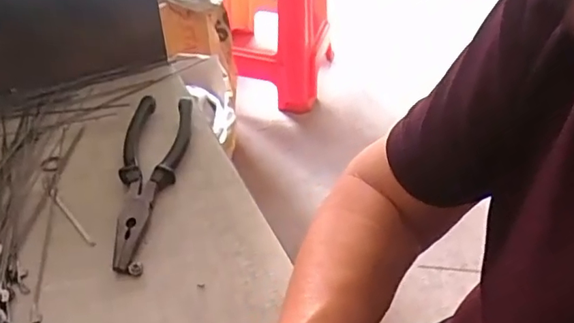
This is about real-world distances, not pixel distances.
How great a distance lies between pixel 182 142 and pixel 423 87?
217.0cm

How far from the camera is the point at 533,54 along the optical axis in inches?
10.09

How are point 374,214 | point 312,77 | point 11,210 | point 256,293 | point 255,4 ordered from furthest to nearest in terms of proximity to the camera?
1. point 255,4
2. point 312,77
3. point 11,210
4. point 256,293
5. point 374,214

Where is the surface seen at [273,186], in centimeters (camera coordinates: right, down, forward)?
(-4.2, 7.4, 158.7)

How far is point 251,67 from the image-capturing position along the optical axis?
1.652 m

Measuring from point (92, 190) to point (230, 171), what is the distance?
0.114 metres

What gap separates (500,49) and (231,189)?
9.76 inches

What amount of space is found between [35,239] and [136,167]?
0.092m

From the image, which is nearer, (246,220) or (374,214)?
(374,214)

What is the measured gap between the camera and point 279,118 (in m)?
1.717

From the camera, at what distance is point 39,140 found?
47.9 centimetres

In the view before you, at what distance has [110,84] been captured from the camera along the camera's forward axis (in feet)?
1.757

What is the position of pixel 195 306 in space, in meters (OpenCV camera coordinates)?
(-0.063, 0.100, 0.368)

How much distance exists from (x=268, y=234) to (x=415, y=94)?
217.2 centimetres

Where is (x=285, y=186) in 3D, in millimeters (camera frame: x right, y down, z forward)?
(-3, 75, 1601)

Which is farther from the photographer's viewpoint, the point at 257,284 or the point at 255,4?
the point at 255,4

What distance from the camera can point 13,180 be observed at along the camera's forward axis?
437mm

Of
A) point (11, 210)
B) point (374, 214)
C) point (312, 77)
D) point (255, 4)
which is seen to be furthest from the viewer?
point (255, 4)

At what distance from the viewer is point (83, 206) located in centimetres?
42.4

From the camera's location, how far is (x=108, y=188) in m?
0.436

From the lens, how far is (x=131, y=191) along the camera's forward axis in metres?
0.425

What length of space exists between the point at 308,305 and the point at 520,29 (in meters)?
0.181

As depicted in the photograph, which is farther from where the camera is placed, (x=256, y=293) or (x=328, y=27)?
(x=328, y=27)
